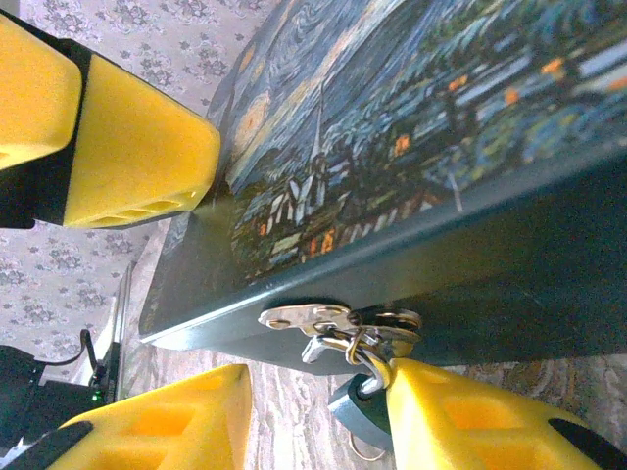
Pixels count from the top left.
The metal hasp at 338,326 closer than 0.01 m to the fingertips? no
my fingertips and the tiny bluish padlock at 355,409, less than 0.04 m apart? yes
